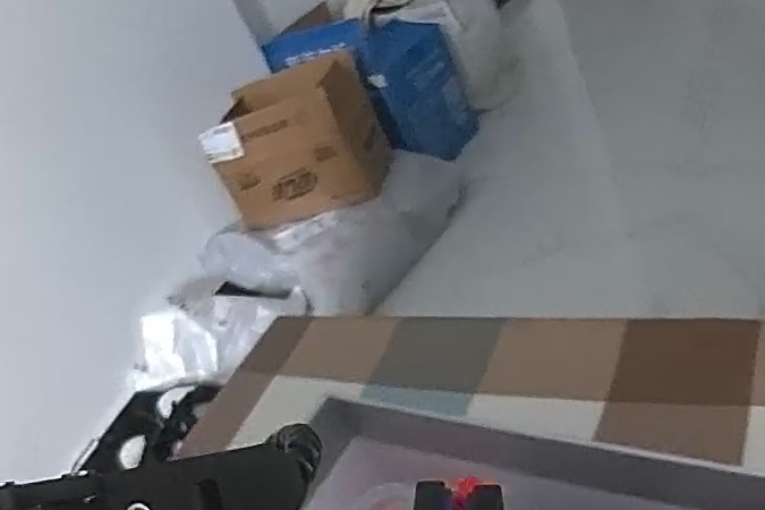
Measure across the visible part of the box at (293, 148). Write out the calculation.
Actual size ≈ 29.4 cm
Edge pixels: (222, 178), (374, 114)
Size in the image = sqrt((374 - 222)^2 + (178 - 114)^2) = 165 px
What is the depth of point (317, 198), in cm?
118.5
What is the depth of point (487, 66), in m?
1.552
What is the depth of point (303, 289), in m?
1.167
